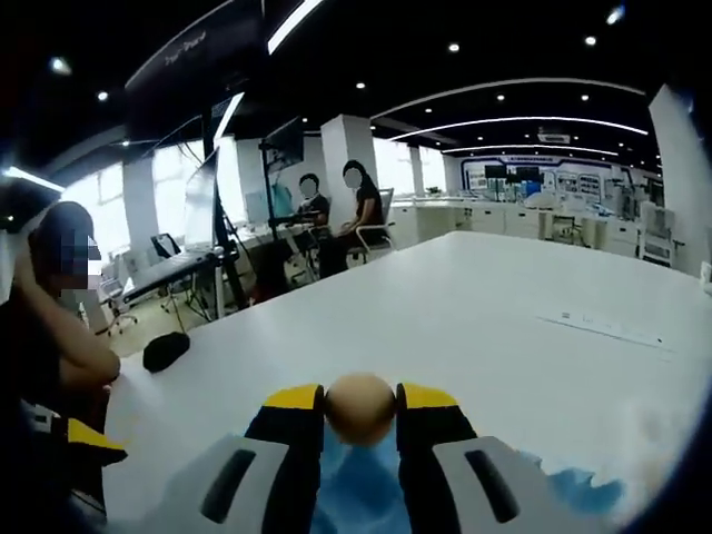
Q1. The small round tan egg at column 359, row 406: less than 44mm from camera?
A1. No

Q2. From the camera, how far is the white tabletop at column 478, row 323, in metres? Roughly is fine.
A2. 0.30m.

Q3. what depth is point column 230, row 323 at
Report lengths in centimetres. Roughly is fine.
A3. Depth: 39cm.

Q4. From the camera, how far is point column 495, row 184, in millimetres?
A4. The camera is 4549mm from point column 495, row 184.

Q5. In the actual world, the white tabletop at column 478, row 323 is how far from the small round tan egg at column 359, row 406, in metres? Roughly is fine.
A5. Somewhere around 0.26m.

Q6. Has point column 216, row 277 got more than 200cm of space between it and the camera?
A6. No

